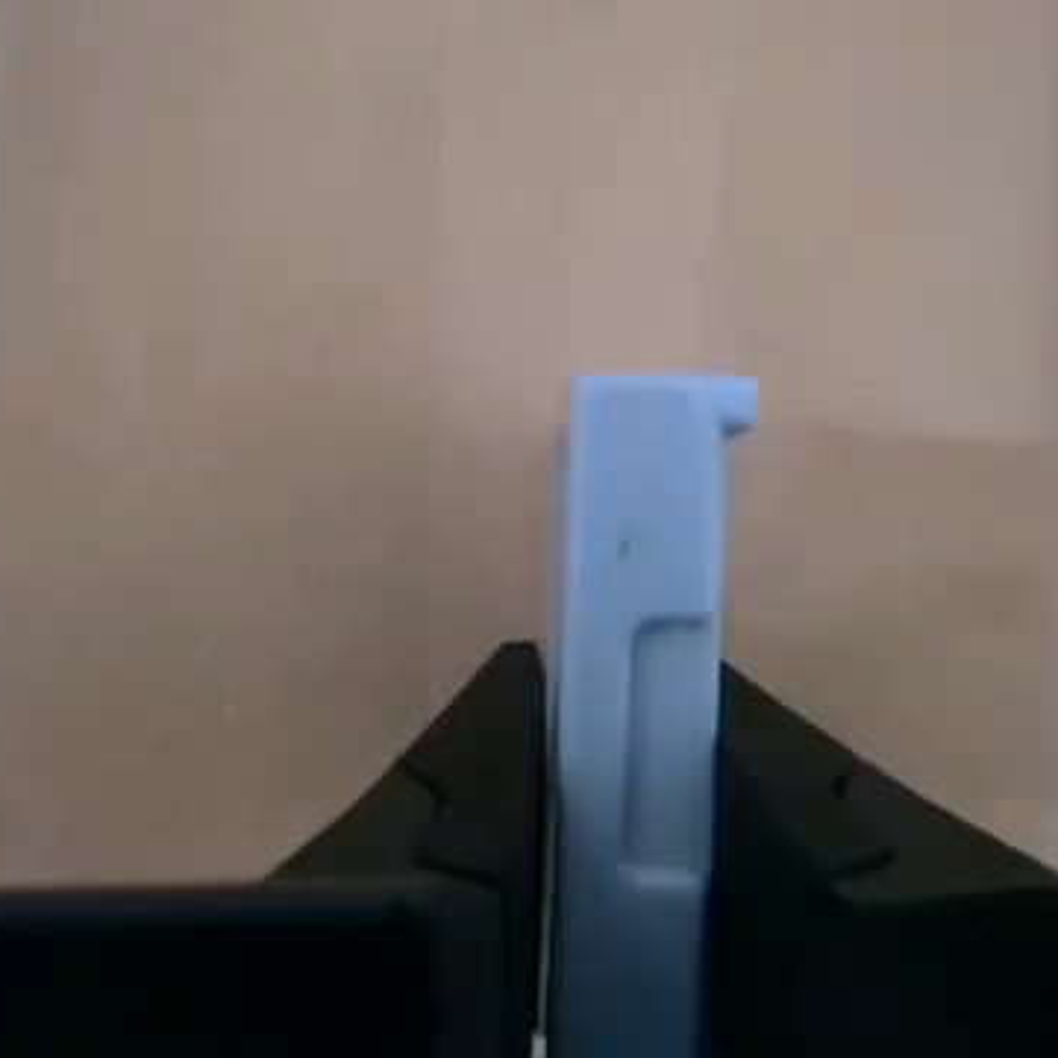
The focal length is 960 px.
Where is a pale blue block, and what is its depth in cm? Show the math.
Pixel: (633, 636)
Edges: (547, 707), (716, 723)
Size in the image = sqrt((716 - 547)**2 + (723 - 707)**2) = 170 px
True size ~ 1.5 cm
Distance = focal length * true size / size in the image = 960 * 1.5 / 170 = 8.5 cm
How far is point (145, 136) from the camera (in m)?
0.12
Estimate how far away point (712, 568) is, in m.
0.08
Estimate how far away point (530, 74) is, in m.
0.12
